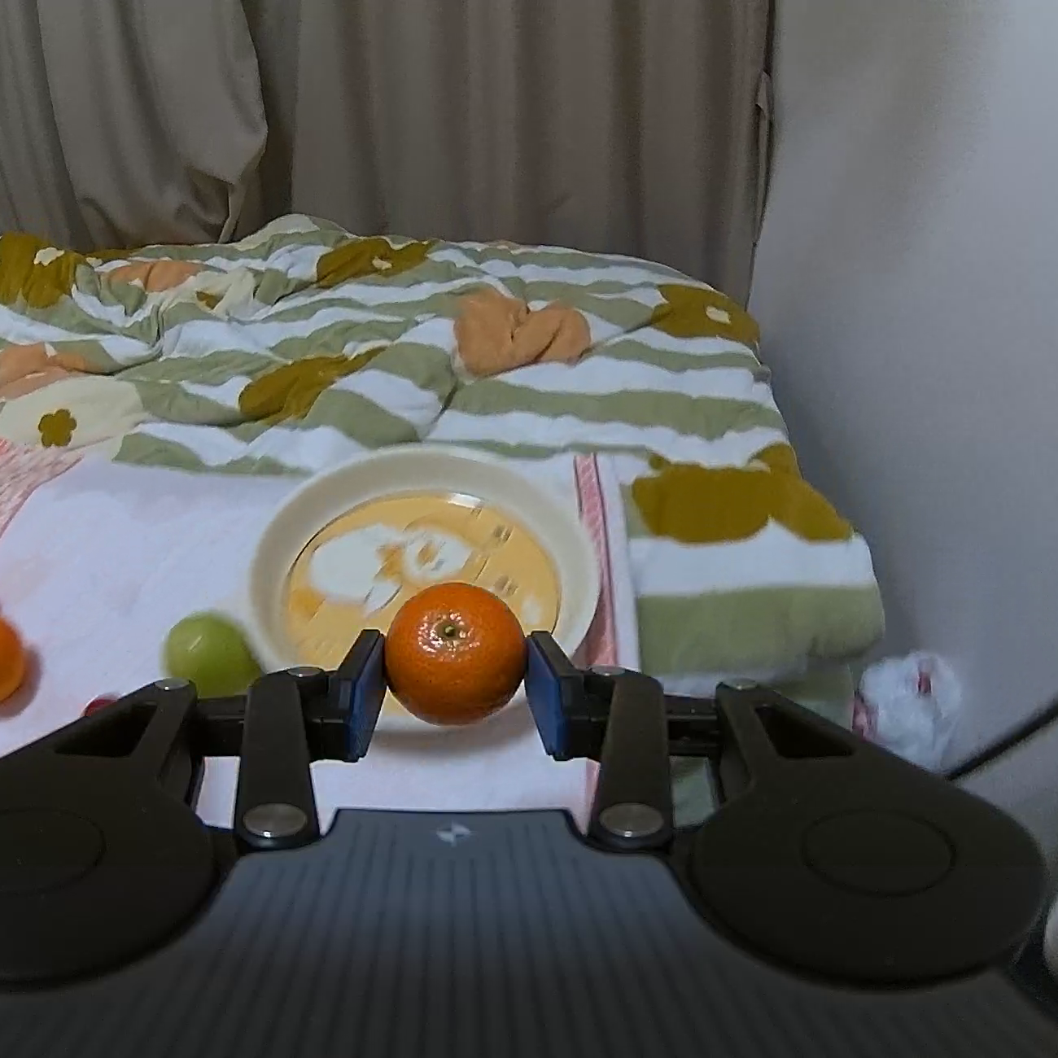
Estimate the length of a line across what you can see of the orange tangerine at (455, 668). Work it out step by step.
Real span ≈ 3.3 cm
Opposite edges: (455, 582), (455, 725)
Span in the image = 725 − 582 = 143 px
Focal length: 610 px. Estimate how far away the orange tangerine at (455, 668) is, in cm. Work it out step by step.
Depth = focal length × real span / span in the image = 610 × 3.3 / 143 = 14.1 cm
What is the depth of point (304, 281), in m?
1.116
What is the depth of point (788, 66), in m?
0.832
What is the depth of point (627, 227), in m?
1.331
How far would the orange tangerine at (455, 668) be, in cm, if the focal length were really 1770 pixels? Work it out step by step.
Depth = focal length × real span / span in the image = 1770 × 3.3 / 143 = 40.8 cm
